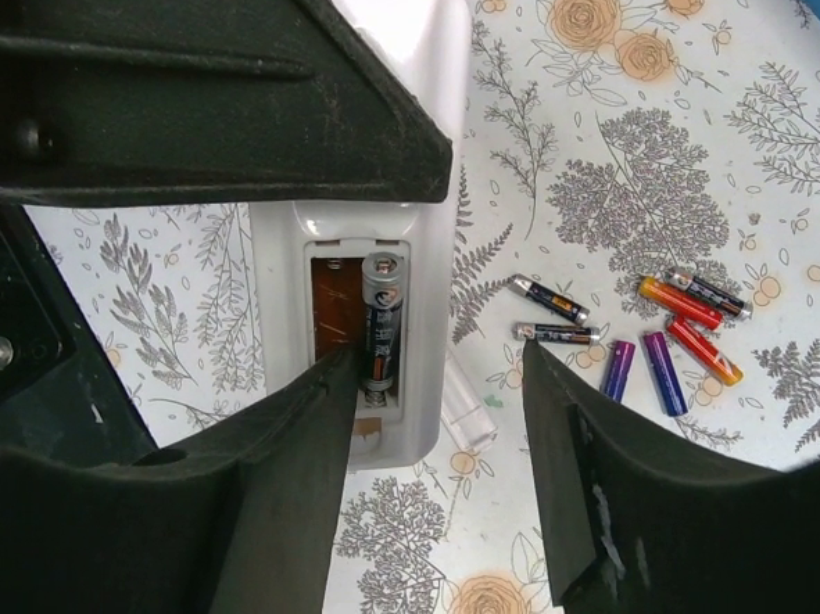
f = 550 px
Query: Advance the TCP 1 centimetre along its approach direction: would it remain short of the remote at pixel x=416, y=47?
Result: yes
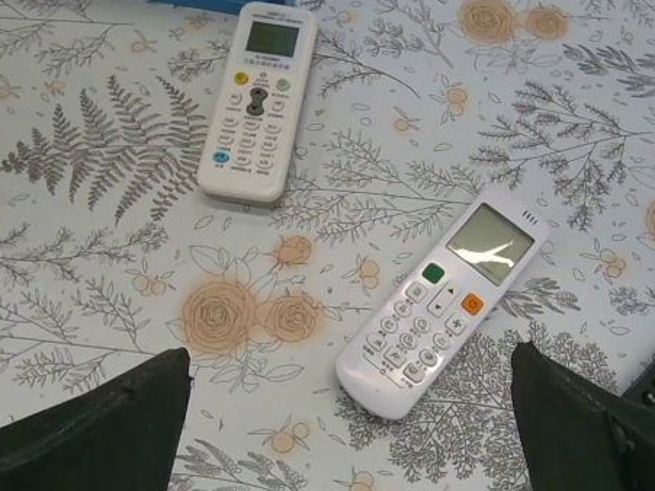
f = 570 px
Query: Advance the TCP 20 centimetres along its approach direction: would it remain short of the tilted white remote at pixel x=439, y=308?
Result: no
